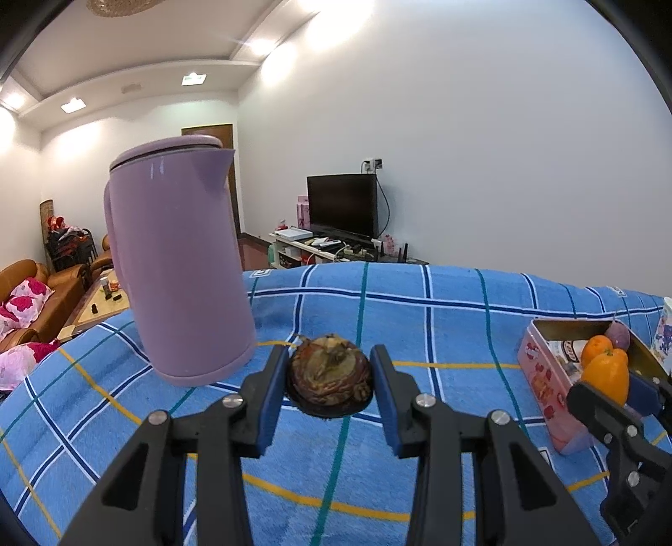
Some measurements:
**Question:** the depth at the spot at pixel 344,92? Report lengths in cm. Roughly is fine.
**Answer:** 165

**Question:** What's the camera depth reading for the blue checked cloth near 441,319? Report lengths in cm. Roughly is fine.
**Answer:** 28

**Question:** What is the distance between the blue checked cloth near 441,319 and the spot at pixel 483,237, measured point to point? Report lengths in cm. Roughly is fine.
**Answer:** 122

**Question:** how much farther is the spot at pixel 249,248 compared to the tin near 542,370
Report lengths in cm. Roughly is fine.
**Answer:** 352

